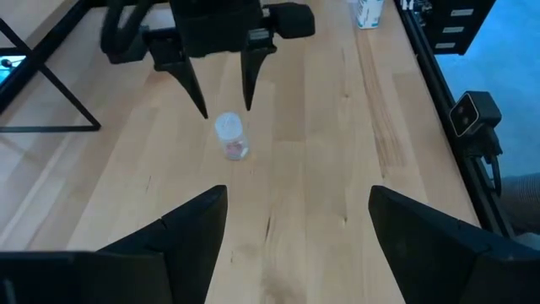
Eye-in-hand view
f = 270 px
Prompt: Say whether the bottle at column 229, row 130 is left of the gripper.
Response: Yes

Prompt: From the fingertips, how far forward (along the gripper axis) is the bottle at column 229, row 130 (inches)?
Response: Around 8.8 inches forward.

